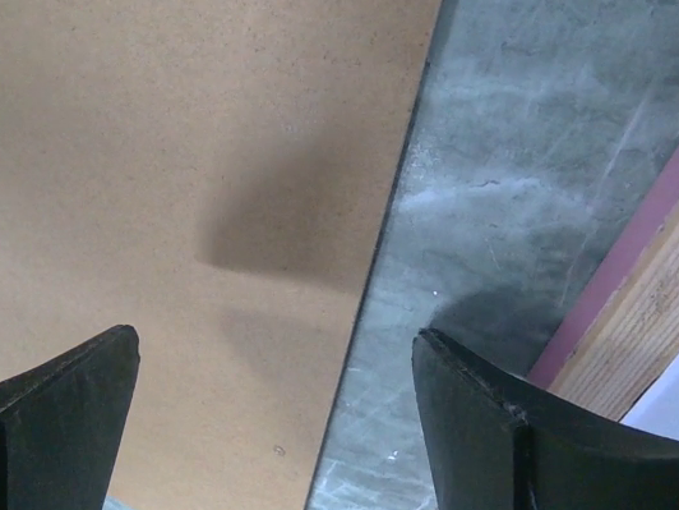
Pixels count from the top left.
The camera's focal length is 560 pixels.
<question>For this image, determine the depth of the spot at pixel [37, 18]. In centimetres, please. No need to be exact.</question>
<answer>~15 centimetres</answer>
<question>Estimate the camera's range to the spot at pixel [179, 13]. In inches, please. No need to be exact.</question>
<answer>~5 inches</answer>
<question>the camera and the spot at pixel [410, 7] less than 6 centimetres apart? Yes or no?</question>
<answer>No</answer>
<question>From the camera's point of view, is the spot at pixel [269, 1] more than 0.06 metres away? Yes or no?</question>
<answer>Yes</answer>
